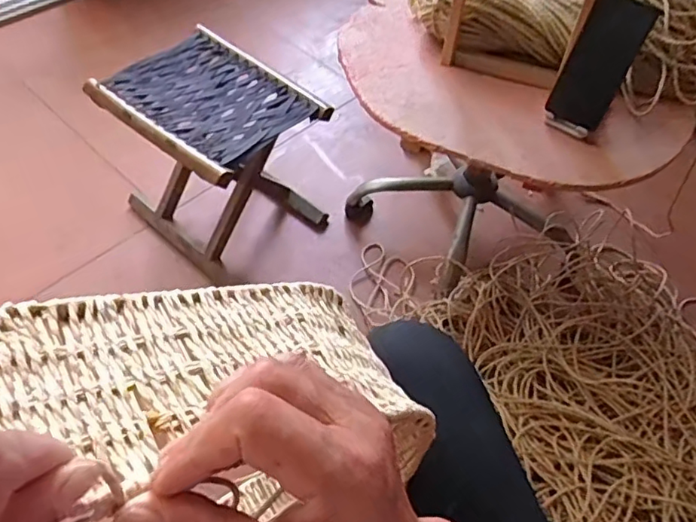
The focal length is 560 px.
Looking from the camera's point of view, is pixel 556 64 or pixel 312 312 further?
pixel 556 64

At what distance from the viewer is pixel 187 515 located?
0.22 metres

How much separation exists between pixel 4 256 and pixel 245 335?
83.8 cm

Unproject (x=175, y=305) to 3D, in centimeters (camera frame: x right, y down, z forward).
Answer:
(-9.7, 2.5, 32.2)

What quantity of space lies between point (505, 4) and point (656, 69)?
0.738 ft

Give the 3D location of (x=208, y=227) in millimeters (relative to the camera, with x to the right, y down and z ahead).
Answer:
(-270, -66, 1107)

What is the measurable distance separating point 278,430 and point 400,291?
2.782ft

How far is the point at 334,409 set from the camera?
23.9cm

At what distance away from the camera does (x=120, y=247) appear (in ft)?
3.60

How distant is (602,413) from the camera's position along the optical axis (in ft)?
2.92

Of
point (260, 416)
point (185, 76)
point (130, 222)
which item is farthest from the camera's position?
point (130, 222)

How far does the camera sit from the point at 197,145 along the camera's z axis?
85.5 cm

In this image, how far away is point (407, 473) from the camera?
421 mm

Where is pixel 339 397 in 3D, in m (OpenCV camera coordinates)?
(-0.004, 0.060, 0.249)

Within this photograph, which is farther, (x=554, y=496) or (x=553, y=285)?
(x=553, y=285)

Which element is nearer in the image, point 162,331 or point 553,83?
point 162,331

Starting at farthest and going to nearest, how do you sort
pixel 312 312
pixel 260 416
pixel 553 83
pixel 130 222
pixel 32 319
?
pixel 130 222 → pixel 553 83 → pixel 312 312 → pixel 32 319 → pixel 260 416

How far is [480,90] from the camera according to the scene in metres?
0.79

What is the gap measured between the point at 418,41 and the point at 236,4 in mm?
937

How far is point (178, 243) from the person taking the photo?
109.1cm

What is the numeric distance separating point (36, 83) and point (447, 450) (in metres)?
1.30

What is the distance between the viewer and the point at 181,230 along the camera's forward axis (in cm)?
109.1

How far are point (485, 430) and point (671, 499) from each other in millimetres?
518
